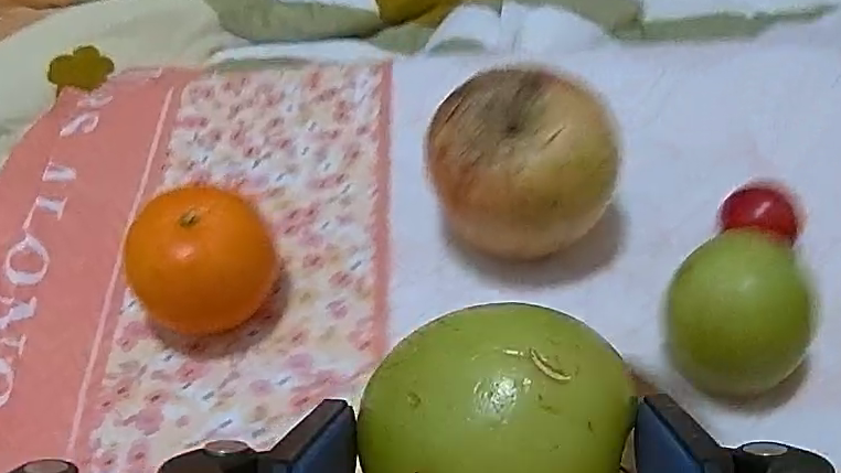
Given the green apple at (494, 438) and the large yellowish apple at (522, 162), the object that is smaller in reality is the green apple.
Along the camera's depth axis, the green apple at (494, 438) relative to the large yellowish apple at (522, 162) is closer.
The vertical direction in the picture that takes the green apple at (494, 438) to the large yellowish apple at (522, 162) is up.
